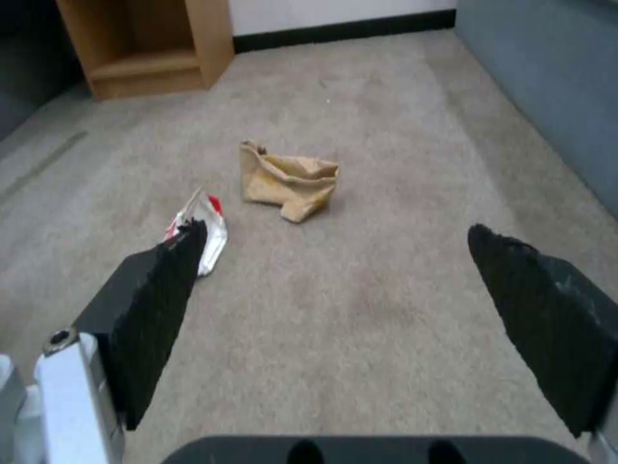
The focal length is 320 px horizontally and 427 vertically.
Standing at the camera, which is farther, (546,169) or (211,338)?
(546,169)

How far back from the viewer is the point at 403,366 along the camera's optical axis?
324 millimetres

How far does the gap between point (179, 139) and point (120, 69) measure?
0.43 m

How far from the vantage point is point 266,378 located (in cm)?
33.2

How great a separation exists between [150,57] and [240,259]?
88.2 cm

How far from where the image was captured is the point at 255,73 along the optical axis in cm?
104.5

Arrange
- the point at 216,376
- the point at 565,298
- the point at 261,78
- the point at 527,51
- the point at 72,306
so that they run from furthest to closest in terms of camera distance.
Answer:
the point at 261,78, the point at 527,51, the point at 72,306, the point at 216,376, the point at 565,298

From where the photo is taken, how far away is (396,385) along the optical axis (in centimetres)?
31.2

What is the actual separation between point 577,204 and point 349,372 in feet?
1.29

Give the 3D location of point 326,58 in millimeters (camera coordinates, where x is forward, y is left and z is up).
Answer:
(1051, -57, 440)

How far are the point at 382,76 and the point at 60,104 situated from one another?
1.07 meters

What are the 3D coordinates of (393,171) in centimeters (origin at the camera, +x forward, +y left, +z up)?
(56.4, -14.9, 8.5)

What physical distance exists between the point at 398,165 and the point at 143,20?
3.760 ft

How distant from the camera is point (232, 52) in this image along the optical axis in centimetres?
119.0

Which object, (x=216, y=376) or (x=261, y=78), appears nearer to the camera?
(x=216, y=376)

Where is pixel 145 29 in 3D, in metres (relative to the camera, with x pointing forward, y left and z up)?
(1.216, 0.643, 0.597)

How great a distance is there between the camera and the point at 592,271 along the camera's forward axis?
373mm

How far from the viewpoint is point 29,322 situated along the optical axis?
1.386 feet

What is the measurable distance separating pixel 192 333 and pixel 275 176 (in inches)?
9.10

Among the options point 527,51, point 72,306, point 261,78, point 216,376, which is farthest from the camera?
point 261,78

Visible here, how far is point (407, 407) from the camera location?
0.30 meters

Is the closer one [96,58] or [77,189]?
[77,189]

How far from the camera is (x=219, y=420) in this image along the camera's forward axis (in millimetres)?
308
